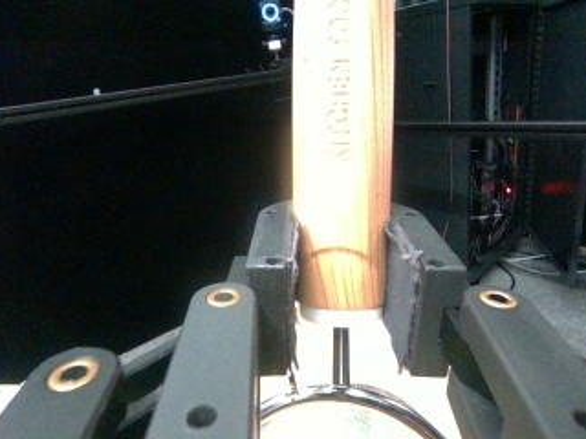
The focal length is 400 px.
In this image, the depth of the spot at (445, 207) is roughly 1.542 m.
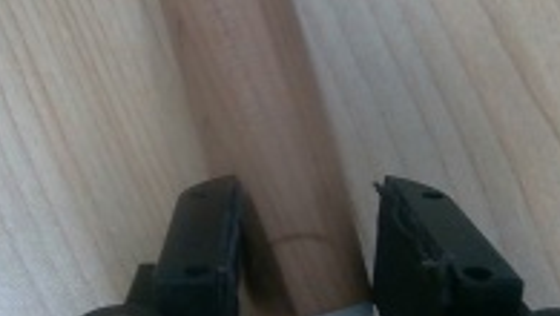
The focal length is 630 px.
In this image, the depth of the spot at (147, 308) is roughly 0.073 m.
